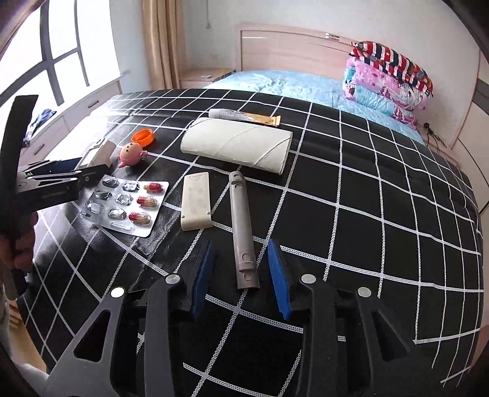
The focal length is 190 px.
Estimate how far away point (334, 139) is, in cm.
20.1
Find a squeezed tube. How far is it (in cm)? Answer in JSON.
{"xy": [244, 117], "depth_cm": 22.0}
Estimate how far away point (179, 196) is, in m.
0.157
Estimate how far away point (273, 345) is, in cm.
8.6
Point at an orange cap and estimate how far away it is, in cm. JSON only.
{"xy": [142, 136], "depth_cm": 21.1}
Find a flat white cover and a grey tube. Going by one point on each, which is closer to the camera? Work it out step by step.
Flat white cover: pixel (196, 202), depth ≈ 14.5 cm
Grey tube: pixel (243, 229), depth ≈ 12.5 cm
Compare the depths: 12.5 < 14.5
Answer: grey tube
